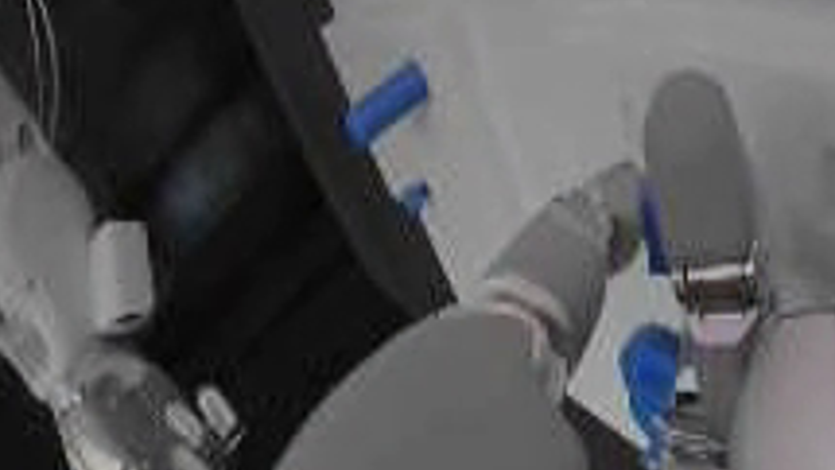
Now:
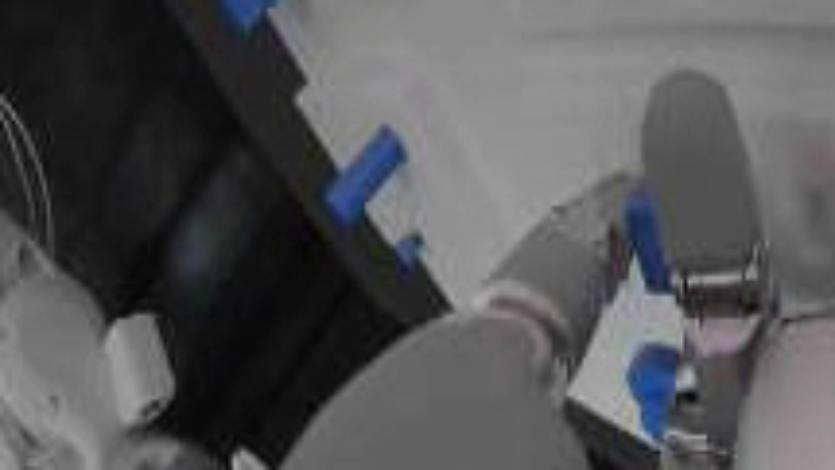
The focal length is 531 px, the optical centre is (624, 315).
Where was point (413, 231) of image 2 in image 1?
[420, 178]
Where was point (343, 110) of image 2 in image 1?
[368, 41]
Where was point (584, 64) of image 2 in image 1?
[624, 9]
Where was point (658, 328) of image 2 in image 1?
[658, 310]
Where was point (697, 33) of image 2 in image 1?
out of view
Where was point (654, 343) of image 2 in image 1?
[653, 324]
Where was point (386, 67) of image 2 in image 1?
[421, 2]
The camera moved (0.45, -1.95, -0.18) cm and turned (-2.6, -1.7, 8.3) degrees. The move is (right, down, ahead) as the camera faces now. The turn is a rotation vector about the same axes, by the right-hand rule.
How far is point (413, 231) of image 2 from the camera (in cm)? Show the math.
Match in image 1: (420, 178)
Lens distortion: too large to triangulate
Depth ≈ 28.9 cm
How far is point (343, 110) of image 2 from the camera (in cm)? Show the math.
Match in image 1: (368, 41)
Lens distortion: too large to triangulate
Depth ≈ 23.6 cm
